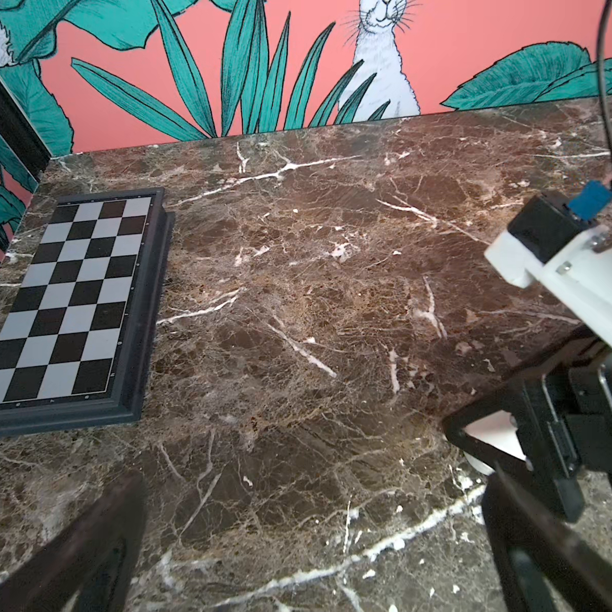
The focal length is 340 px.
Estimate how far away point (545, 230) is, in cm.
18.7
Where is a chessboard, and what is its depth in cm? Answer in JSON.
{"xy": [63, 377], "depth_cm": 28.6}
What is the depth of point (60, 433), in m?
0.30
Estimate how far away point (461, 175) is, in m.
0.46
